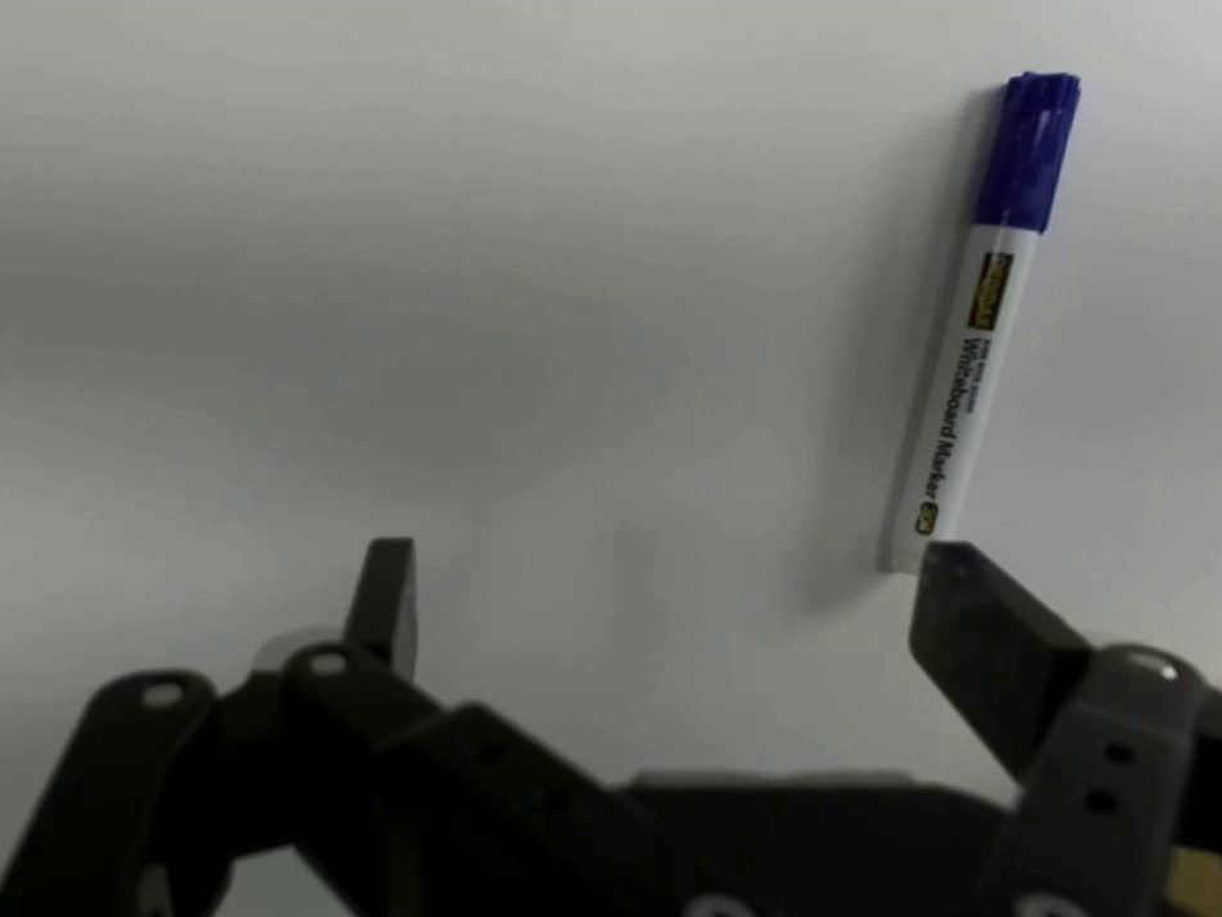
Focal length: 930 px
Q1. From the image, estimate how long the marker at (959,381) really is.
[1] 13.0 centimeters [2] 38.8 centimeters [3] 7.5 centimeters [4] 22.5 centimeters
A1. [1] 13.0 centimeters

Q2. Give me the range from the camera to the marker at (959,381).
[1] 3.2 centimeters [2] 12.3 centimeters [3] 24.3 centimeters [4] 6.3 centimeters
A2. [3] 24.3 centimeters

